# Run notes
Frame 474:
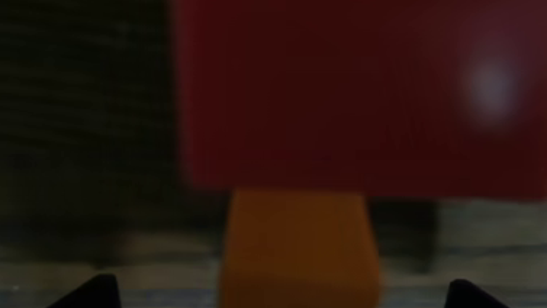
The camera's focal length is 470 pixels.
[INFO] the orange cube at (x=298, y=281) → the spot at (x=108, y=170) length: 5cm
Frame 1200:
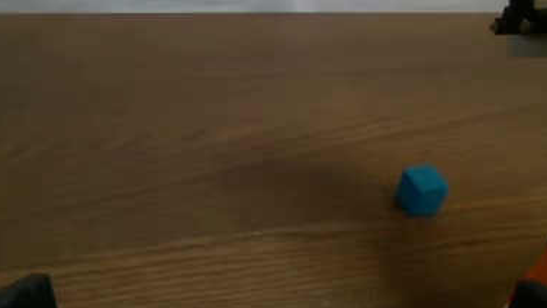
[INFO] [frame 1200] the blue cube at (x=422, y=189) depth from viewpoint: 35cm
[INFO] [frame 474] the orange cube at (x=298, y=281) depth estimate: 7cm
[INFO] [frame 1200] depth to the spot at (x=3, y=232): 31cm
